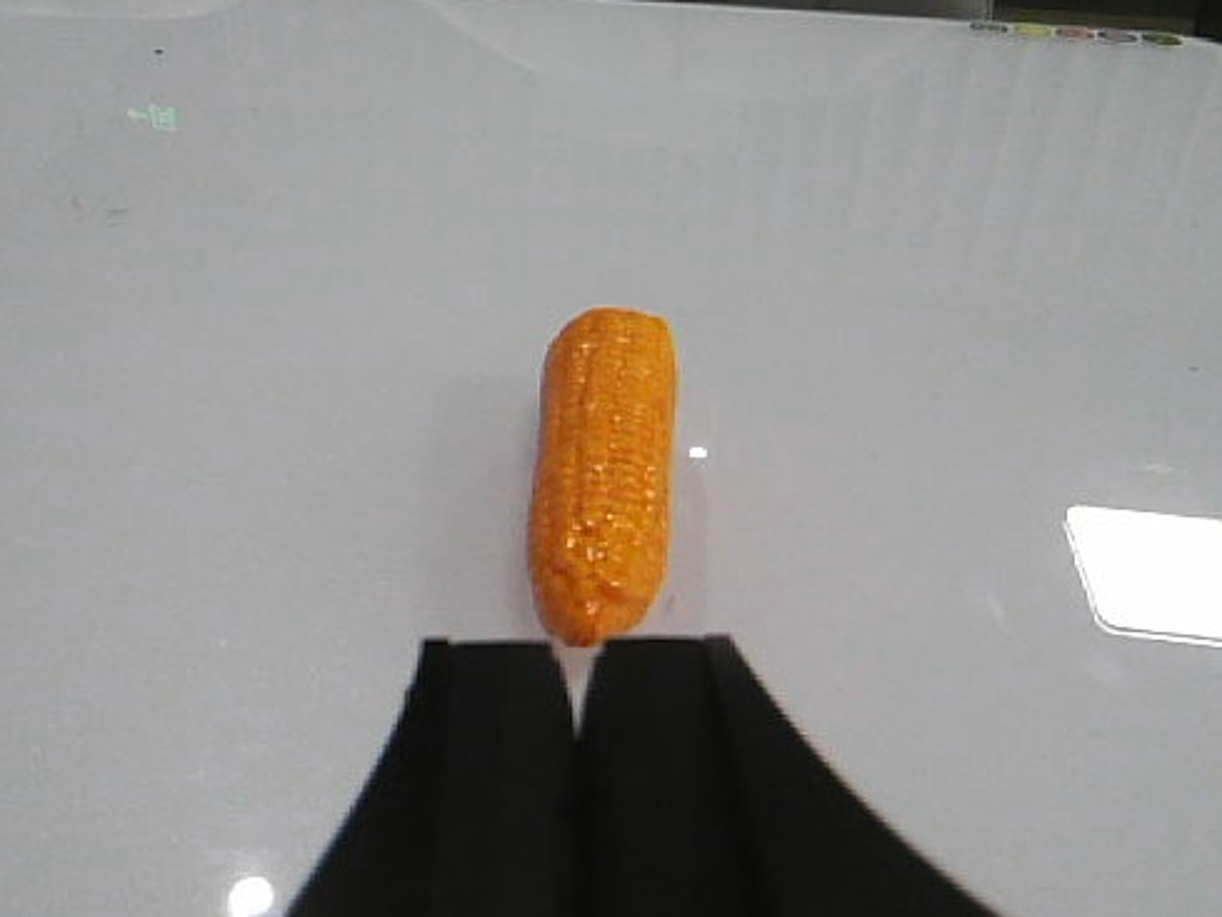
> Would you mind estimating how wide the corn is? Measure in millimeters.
37 mm
